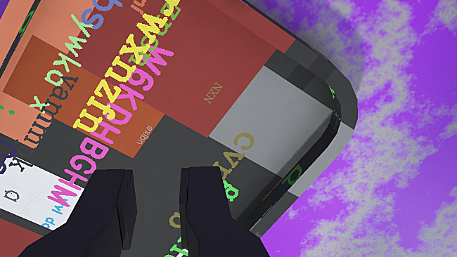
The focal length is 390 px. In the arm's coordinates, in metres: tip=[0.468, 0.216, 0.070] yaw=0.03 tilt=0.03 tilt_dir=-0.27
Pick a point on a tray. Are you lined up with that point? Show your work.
Tray: at (127, 102)
Spot straight below the gripper: (166, 115)
Error right in the picture ≈ -0.016 m
Error up in the picture ≈ 0.006 m
Picture right, in the arm's axes = (cos(yaw), sin(yaw)) = (cos(0.03), sin(0.03)) = (1.000, 0.030)
Picture up, in the arm's axes = (-sin(yaw), cos(yaw)) = (-0.030, 1.000)
Move = error right · picture right + error up · picture up = -0.016 · (1.000, 0.030) + 0.006 · (-0.030, 1.000) = (-0.016, 0.006) m
Goal = tip + move = (0.468, 0.216) + (-0.016, 0.006) = (0.452, 0.222) m
Distance to move = √((-0.016)² + 0.006²) = 0.017 m
Lined up (within 0.02 m)? 0.017 < 0.02, so yes
